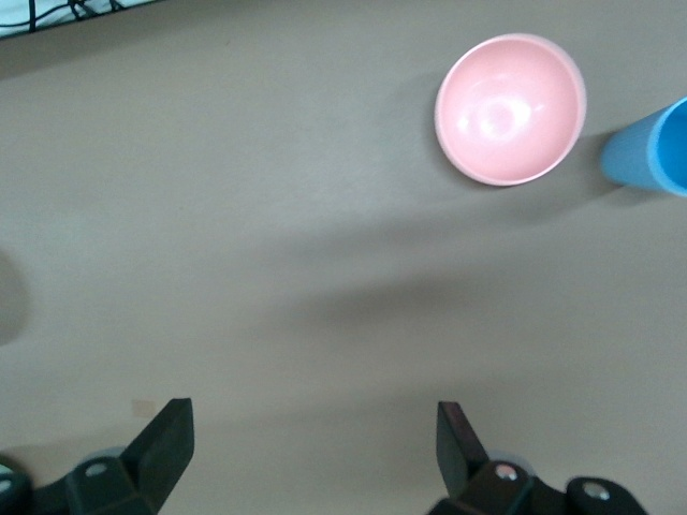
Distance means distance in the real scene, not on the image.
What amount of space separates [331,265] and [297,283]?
1.76 inches

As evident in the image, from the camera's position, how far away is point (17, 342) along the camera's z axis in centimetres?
52.3

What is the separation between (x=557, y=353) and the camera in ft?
1.558

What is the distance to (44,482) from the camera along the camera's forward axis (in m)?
0.552

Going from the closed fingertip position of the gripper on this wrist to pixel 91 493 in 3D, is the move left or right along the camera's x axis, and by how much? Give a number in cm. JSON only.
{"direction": "left", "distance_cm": 4.8}

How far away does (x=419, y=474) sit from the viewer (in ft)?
1.678

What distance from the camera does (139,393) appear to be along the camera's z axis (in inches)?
20.53

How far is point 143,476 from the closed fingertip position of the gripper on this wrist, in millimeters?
68

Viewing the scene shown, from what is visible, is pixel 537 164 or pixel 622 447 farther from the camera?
pixel 622 447

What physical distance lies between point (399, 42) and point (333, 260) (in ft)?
0.801

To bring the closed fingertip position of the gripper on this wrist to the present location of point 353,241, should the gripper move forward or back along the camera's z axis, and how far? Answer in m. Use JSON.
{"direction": "forward", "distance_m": 0.308}

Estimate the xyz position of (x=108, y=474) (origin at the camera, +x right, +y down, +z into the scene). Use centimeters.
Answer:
(-6.0, 5.4, 10.3)

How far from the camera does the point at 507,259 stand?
46.2 cm

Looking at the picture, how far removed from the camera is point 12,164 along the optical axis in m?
0.487

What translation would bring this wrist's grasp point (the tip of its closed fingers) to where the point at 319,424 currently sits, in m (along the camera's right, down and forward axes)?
(-0.022, 0.144, 0.346)

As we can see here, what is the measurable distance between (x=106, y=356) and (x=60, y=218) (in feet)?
0.584

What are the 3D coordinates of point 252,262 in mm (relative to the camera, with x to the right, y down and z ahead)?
(-109, 4, 484)

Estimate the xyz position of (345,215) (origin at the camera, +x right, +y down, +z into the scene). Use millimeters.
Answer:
(-1, -50, 468)

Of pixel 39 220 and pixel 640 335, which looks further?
pixel 39 220

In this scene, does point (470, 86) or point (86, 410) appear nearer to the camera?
point (470, 86)

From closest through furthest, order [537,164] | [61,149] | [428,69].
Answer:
[537,164], [428,69], [61,149]

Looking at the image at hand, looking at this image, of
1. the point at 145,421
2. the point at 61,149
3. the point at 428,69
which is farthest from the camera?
the point at 145,421

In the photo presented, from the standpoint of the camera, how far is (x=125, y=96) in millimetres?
465

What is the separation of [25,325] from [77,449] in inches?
6.90

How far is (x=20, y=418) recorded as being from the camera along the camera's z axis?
540 millimetres

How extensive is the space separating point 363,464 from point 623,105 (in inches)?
19.76

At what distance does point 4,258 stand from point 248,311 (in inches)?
12.23
